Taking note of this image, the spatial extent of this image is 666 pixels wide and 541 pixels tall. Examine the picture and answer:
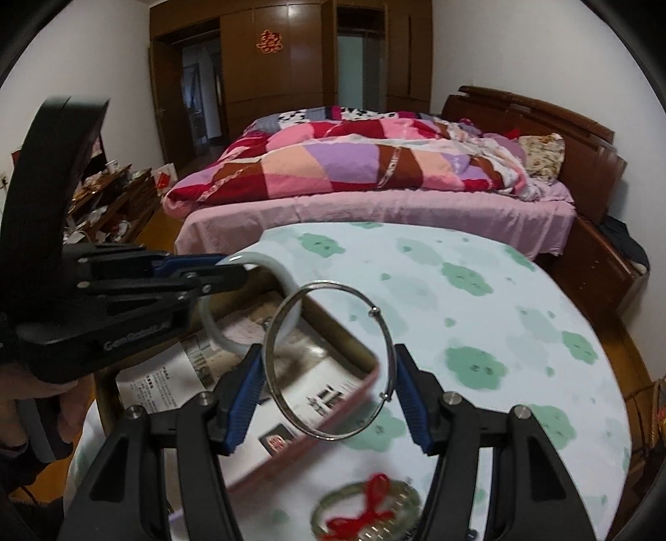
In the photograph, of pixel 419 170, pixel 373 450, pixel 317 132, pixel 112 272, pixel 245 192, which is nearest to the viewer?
pixel 112 272

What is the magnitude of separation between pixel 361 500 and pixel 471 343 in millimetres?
171

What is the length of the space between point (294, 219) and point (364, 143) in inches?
16.02

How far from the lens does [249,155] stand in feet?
3.087

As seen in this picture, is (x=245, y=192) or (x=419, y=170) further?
(x=419, y=170)

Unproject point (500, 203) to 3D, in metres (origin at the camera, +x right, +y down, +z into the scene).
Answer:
(0.733, -0.336, 0.841)

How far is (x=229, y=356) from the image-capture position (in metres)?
0.210

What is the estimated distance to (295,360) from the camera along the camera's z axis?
0.692 ft

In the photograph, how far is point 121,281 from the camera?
9.2 centimetres

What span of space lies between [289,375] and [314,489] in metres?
0.096

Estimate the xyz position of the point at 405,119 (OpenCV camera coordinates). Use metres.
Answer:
(0.411, -0.846, 1.063)

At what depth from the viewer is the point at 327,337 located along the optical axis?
21.5 cm

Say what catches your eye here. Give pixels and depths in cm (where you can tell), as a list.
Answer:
- thin silver bangle [329,360]
- open tin box [333,329]: 19.9 cm

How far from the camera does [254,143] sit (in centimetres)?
111.2

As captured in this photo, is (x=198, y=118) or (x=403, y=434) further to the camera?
(x=198, y=118)

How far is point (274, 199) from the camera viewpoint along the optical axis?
770mm

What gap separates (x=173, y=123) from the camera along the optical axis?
246.0 centimetres

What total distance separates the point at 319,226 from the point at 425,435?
1.064 ft
